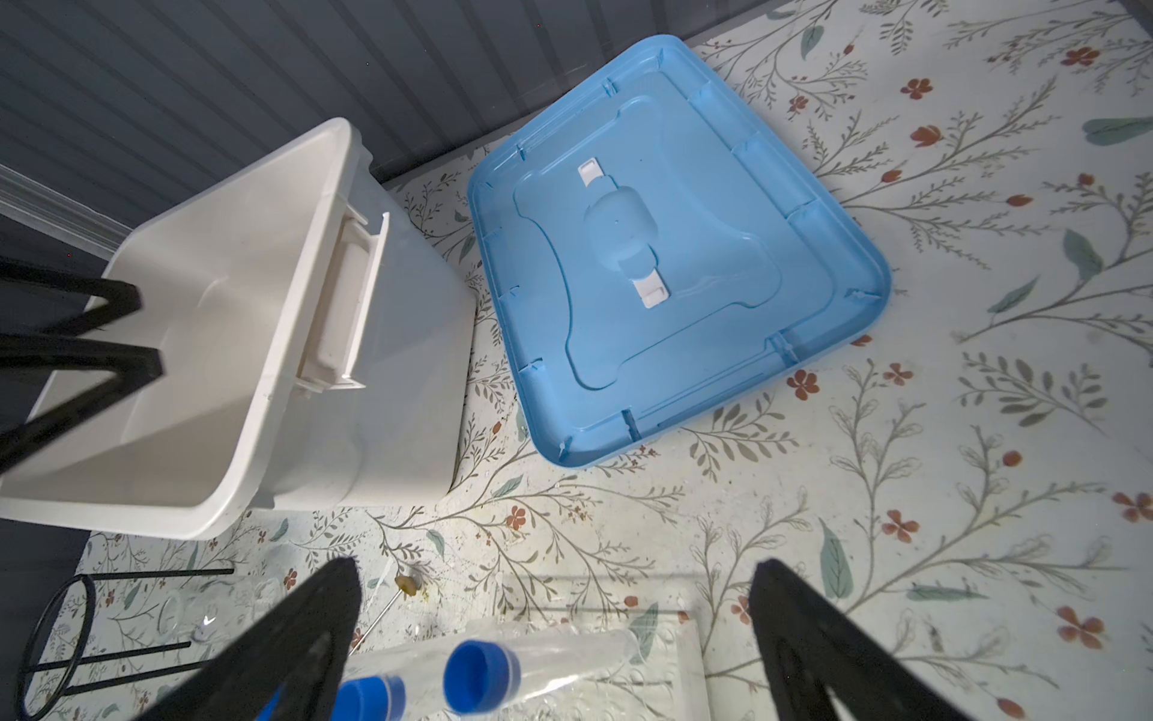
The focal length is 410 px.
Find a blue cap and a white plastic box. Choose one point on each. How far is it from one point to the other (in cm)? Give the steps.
Blue cap: pixel (482, 669), depth ≈ 10.9 cm
White plastic box: pixel (306, 316), depth ≈ 19.9 cm
Difference in the image plane ≈ 14.0 cm
Depth difference = 19.9 − 10.9 = 9.0 cm
Total distance = √(difference in the image plane² + depth difference²) = √(14.0² + 9.0²) = 16.6 cm
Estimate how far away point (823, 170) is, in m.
0.283
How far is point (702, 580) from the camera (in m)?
0.231
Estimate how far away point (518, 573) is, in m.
0.281
